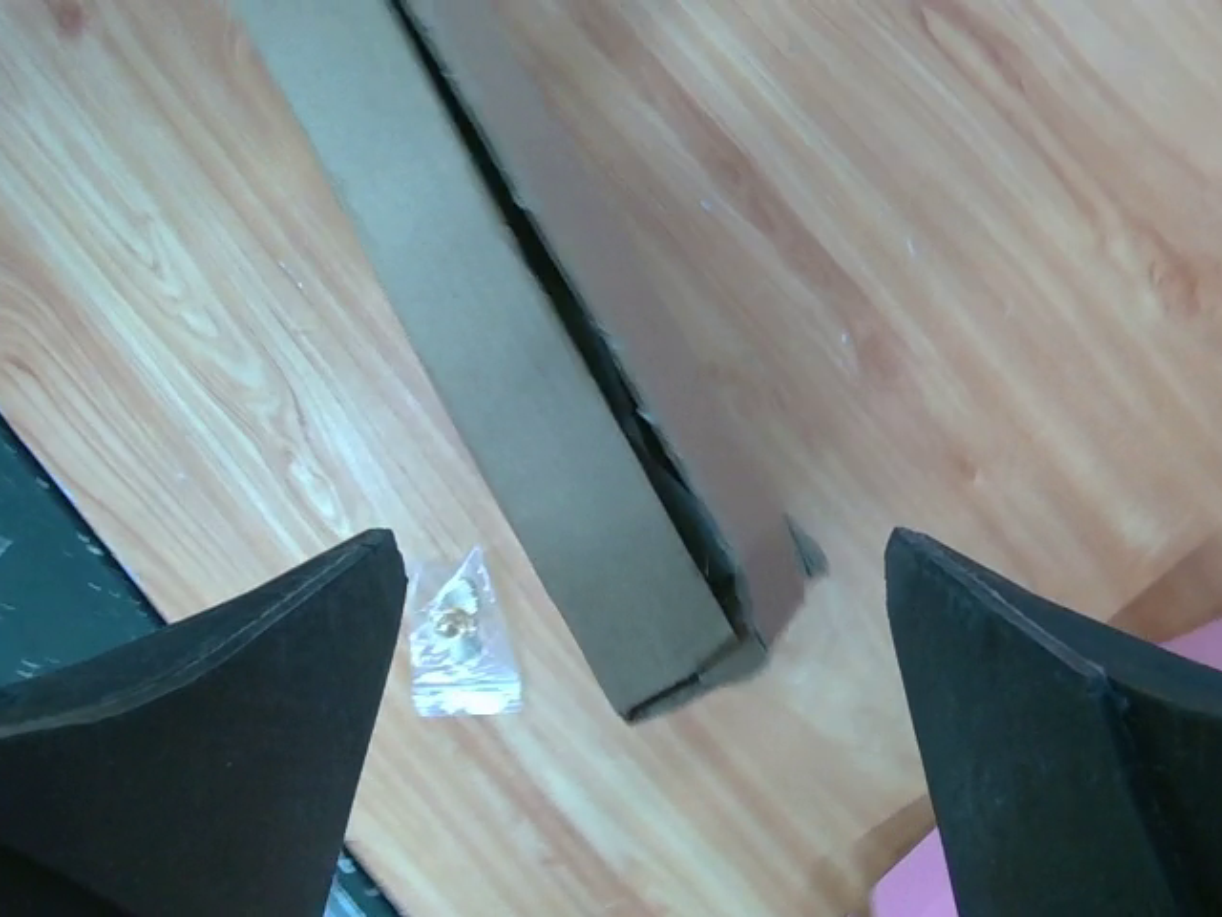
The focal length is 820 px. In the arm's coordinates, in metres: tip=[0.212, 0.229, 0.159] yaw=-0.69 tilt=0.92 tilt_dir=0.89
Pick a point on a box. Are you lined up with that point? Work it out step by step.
Box: pixel (642, 511)
Going straight down, the gripper lands at: (613, 548)
Gap right in the picture ≈ 0.006 m
Gap up in the picture ≈ 0.007 m
Picture right, in the arm's axes = (cos(yaw), sin(yaw)) = (cos(-0.69), sin(-0.69)) = (0.771, -0.637)
Picture up, in the arm's axes = (-sin(yaw), cos(yaw)) = (0.637, 0.771)
Move = gap right × picture right + gap up × picture up = 0.006 × (0.771, -0.637) + 0.007 × (0.637, 0.771) = (0.009, 0.002) m
New position = tip + move = (0.212, 0.229) + (0.009, 0.002) = (0.221, 0.231) m
Distance to move = √(0.009² + 0.002²) = 0.009 m
Lined up (within 0.02 m)? 0.009 < 0.02, so yes
